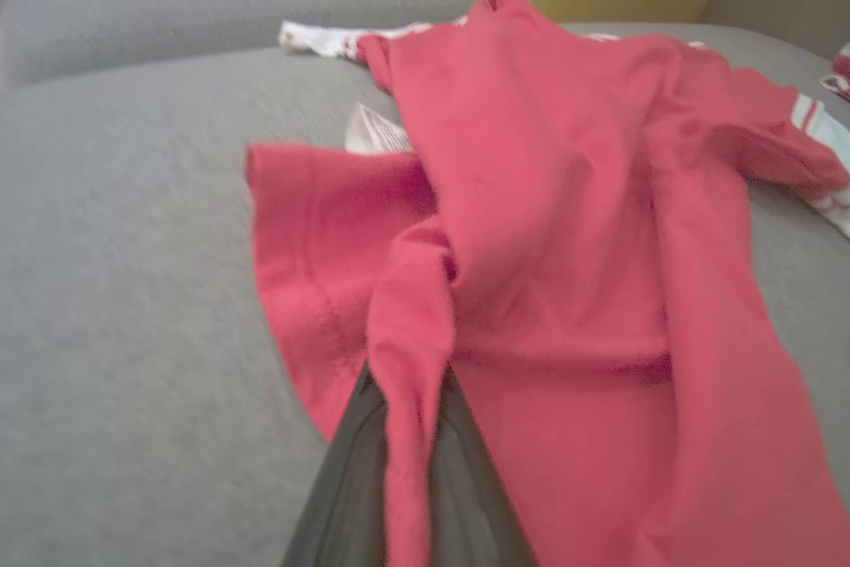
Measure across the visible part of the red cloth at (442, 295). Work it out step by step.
True size ≈ 15.9 cm
Edge pixels: (264, 306), (753, 278)
Apparent size = √((753 - 264)² + (306 - 278)²) = 490 px
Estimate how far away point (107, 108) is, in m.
0.18
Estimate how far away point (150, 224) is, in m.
0.13
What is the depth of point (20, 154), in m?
0.15
